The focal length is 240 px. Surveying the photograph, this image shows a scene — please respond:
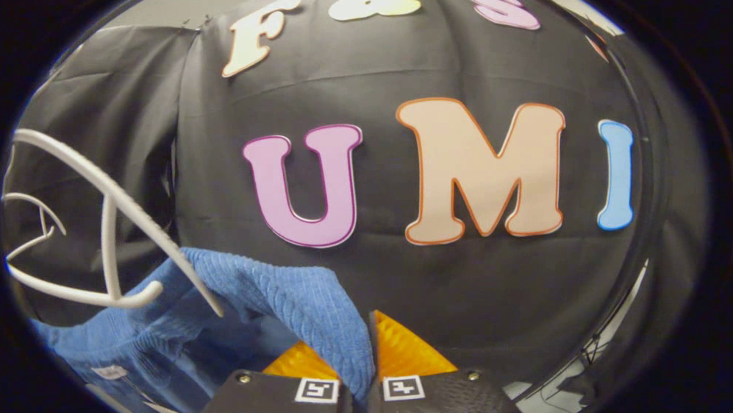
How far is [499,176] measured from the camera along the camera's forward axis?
37.6 centimetres

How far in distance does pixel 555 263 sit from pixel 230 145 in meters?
0.821

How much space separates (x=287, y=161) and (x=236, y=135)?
7.20 inches

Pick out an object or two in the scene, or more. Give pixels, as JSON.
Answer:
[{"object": "white hanger", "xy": [112, 211]}, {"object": "blue garment", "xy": [296, 299]}]

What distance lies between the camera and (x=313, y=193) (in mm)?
468

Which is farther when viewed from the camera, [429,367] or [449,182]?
[449,182]

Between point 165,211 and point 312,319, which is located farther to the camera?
point 165,211

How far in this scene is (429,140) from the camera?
1.304ft

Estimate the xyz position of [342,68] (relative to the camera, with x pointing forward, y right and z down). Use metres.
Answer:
(0.415, -0.045, -0.328)

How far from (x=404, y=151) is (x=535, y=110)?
288 millimetres

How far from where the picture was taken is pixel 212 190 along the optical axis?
0.531m

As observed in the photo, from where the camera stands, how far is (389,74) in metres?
0.394

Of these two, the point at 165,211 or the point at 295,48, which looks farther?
the point at 165,211

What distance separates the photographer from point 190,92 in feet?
1.768

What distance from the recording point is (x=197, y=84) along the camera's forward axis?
0.530 metres

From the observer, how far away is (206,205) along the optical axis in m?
0.542

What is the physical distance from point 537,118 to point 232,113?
694 mm

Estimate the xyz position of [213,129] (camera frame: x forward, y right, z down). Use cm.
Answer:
(51.5, -41.5, -24.5)
